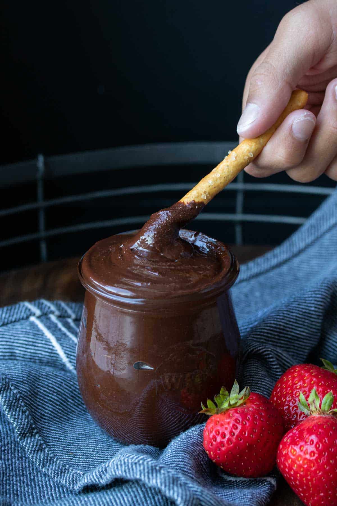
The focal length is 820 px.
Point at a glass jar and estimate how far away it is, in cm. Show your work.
Pixel: (155, 359)
Opposite edges: (87, 406), (232, 306)
Size in the image = √((232 - 87)² + (406 - 306)²) = 176 px
Real size ≈ 7.7 cm
Distance = focal length × real size / size in the image = 820 × 7.7 / 176 = 35.9 cm
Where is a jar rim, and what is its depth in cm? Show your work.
Pixel: (166, 298)
Opposite edges: (86, 289), (235, 280)
Size in the image = √((235 - 86)² + (289 - 280)²) = 149 px
Real size ≈ 6.3 cm
Distance = focal length × real size / size in the image = 820 × 6.3 / 149 = 34.7 cm
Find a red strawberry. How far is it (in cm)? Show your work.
Pixel: (242, 432)
Opposite edges: (234, 381), (255, 475)
Size in the image = √((255 - 234)² + (475 - 381)²) = 96 px
Real size ≈ 4.0 cm
Distance = focal length × real size / size in the image = 820 × 4.0 / 96 = 34.2 cm
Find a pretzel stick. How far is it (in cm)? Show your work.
Pixel: (240, 157)
Opposite edges: (184, 203), (306, 93)
Size in the image = √((306 - 184)² + (203 - 93)²) = 164 px
Real size ≈ 7.5 cm
Distance = focal length × real size / size in the image = 820 × 7.5 / 164 = 37.5 cm
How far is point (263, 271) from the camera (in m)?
0.522
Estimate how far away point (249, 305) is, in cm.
49.4
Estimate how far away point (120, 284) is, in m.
0.347
